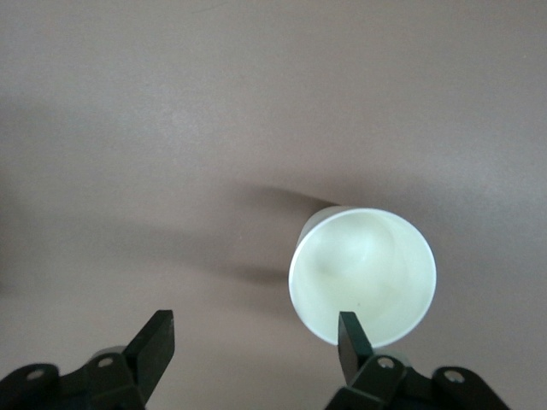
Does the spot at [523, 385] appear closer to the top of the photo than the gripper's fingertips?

no

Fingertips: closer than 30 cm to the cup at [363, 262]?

yes

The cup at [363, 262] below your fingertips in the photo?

no

